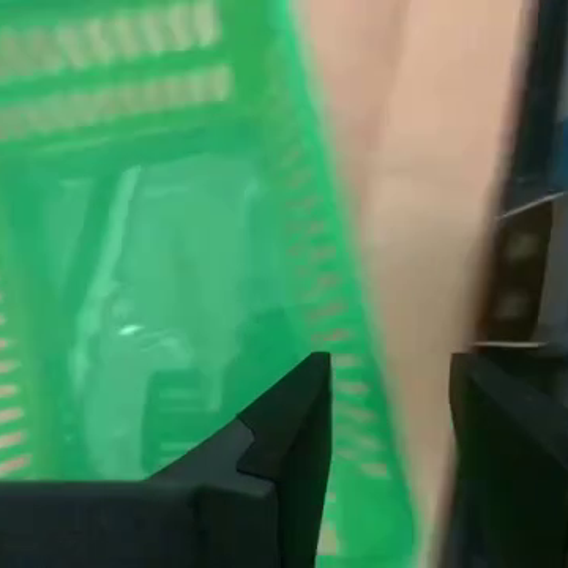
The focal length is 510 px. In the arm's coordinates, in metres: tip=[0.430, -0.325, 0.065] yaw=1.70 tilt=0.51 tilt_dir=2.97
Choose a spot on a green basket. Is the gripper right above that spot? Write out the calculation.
Green basket: pixel (92, 246)
Spot straight below the gripper: (342, 372)
Error right in the picture: about -0.081 m
Error up in the picture: about 0.041 m
Picture right, in the arm's axes = (cos(yaw), sin(yaw)) = (cos(1.70), sin(1.70)) = (-0.129, 0.992)
Picture up, in the arm's axes = (-sin(yaw), cos(yaw)) = (-0.992, -0.129)
Move = error right * picture right + error up * picture up = -0.081 * (-0.129, 0.992) + 0.041 * (-0.992, -0.129) = (-0.030, -0.086) m
Goal = tip + move = (0.430, -0.325) + (-0.030, -0.086) = (0.400, -0.411) m
Length of the move = sqrt((-0.030)^2 + (-0.086)^2) = 0.091 m
Lined up (within 0.02 m)? 0.091 >= 0.02, so no
